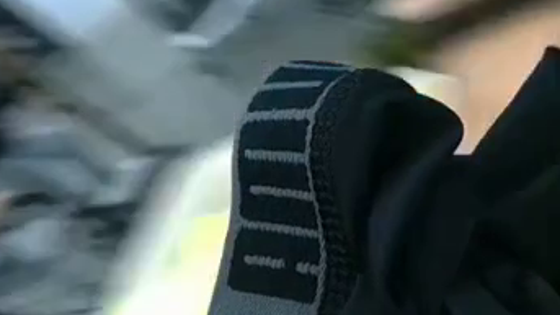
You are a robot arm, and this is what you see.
Given 710 centimetres, is the spot at (x=346, y=10) nearer the camera than that? -> Yes
Which is more close to camera, the spot at (x=170, y=270) or the spot at (x=539, y=175)? -> The spot at (x=539, y=175)
Find the distance between the spot at (x=270, y=227) and the camera. Roughly is fine. Don't use digits. -> Eleven centimetres
the depth at the spot at (x=488, y=167)? Roughly is fine. Don't use digits. -> Ten centimetres
Kindly provide the distance between the spot at (x=423, y=257) and the spot at (x=346, y=10). Roughly is fine. Don't use digits. -> Two hundred eighty-eight centimetres
Looking at this photo, what's the depth of the spot at (x=51, y=177)? Roughly is fine. Don't use digits. -> Three hundred twenty-two centimetres
